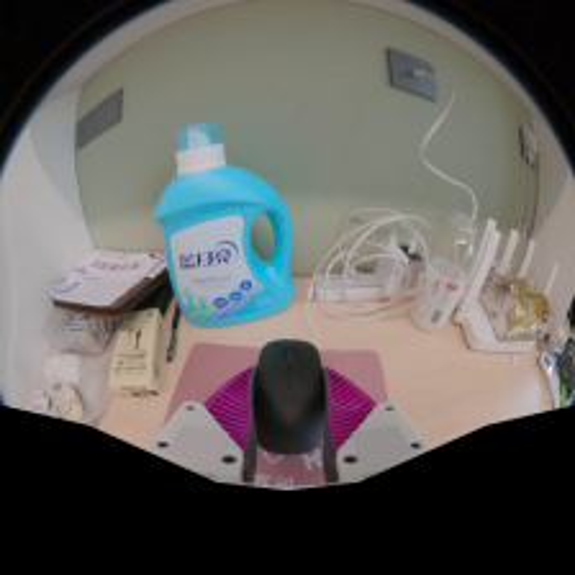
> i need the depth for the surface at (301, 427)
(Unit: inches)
4.6 in from the camera.
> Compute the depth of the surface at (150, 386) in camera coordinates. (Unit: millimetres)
213 mm.
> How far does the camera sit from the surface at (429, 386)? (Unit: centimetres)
Looks like 23.0 cm.
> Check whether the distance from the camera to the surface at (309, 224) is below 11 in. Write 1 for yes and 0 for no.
0
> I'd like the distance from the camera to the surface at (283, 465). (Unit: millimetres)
Its depth is about 171 mm.
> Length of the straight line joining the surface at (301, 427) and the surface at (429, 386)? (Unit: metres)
The distance is about 0.218 m.
